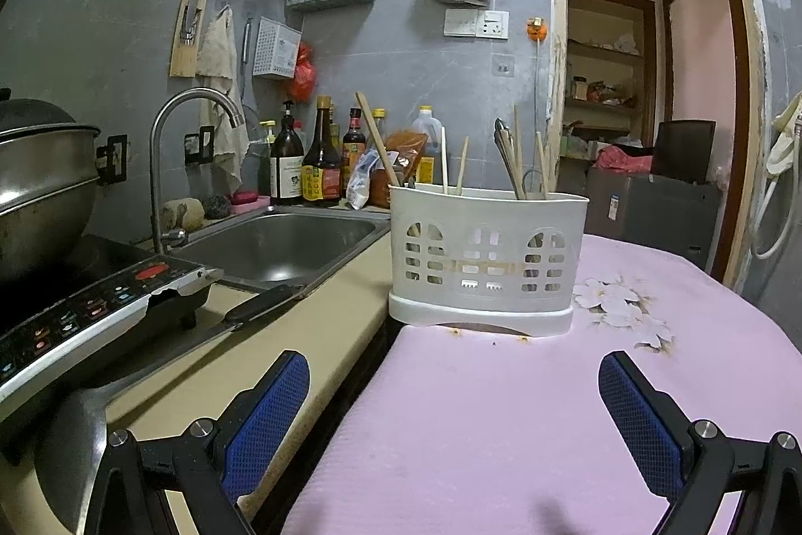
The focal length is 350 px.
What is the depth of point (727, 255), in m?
0.891
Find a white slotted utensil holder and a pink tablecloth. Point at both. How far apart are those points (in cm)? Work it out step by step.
White slotted utensil holder: at (487, 260), depth ≈ 29.7 cm
Pink tablecloth: at (533, 428), depth ≈ 19.6 cm
Gap in the image plane ≈ 10.8 cm
Depth gap = 29.7 - 19.6 = 10.1 cm
Distance = √(gap in the image plane² + depth gap²) = √(10.8² + 10.1²) = 14.8 cm
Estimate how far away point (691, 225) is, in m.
1.179
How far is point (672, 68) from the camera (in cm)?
150.6
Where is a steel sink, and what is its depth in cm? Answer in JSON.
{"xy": [281, 242], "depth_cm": 71.1}
